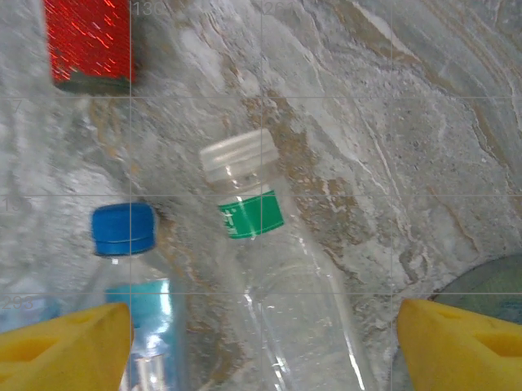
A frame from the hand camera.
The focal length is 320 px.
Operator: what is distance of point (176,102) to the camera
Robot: About 19.0 centimetres.
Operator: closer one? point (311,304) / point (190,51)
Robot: Point (190,51).
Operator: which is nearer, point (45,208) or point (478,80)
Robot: Point (45,208).
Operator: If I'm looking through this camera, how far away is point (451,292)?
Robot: About 21.9 centimetres.
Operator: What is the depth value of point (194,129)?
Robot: About 19.4 centimetres.
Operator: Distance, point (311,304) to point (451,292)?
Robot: About 9.9 centimetres.
